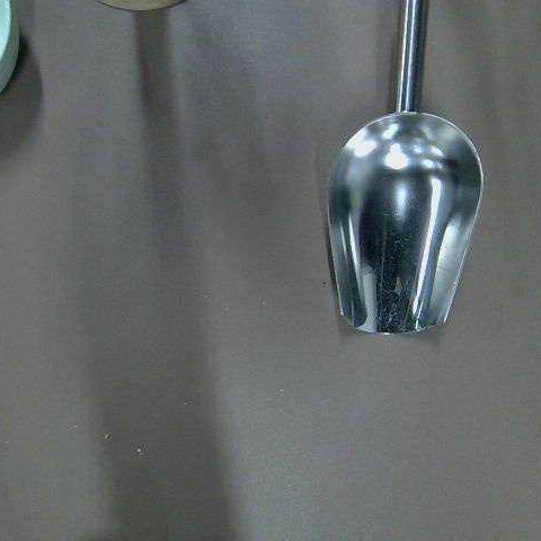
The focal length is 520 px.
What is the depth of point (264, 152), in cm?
38.2
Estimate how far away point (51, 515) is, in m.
0.385
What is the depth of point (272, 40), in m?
0.385
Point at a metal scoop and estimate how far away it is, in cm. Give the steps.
Location: (407, 175)
Edge pixels: (342, 151), (481, 188)
Span in pixels = sqrt((481 - 342)^2 + (188 - 151)^2) = 144 px
Physical span ≈ 8.9 cm
Depth = focal length * physical span / span in pixels = 520 * 8.9 / 144 = 32.1 cm
